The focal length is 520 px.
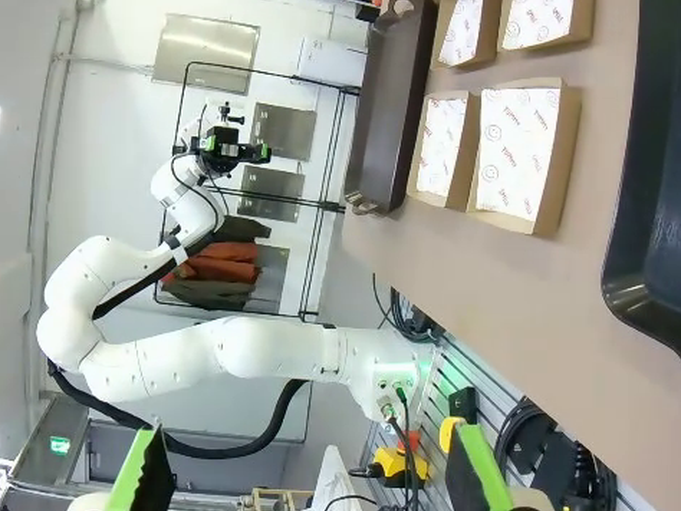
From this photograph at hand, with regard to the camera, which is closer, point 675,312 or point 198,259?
point 675,312

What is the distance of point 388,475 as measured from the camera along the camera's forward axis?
0.87m

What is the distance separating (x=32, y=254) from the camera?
142.61 inches

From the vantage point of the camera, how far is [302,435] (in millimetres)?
4708

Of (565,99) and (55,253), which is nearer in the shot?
(565,99)

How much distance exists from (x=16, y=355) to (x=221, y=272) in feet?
5.98

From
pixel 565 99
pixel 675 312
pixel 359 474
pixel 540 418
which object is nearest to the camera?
pixel 675 312

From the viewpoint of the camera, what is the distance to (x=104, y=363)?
33.18 inches

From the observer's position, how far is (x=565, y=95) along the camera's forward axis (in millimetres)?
427

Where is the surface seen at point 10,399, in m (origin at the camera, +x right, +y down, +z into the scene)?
(-2.512, 1.078, 3.315)

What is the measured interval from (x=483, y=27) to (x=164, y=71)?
157.66 inches

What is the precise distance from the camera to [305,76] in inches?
163.40

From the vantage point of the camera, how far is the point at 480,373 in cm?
78.8

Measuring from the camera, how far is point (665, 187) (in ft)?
1.05

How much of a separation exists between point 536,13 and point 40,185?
4013 mm

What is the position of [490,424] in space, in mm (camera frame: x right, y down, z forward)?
(231, 251, 739)

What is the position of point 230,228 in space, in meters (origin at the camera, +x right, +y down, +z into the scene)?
(-0.908, -0.226, 4.263)

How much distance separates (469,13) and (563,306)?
0.41 m

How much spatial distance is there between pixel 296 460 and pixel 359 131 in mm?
4300

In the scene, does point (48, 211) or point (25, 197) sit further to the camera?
point (48, 211)

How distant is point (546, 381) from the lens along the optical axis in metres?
0.43

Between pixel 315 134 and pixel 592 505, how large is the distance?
4139 millimetres

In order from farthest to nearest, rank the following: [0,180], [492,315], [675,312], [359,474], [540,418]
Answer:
[0,180] > [359,474] > [540,418] > [492,315] > [675,312]
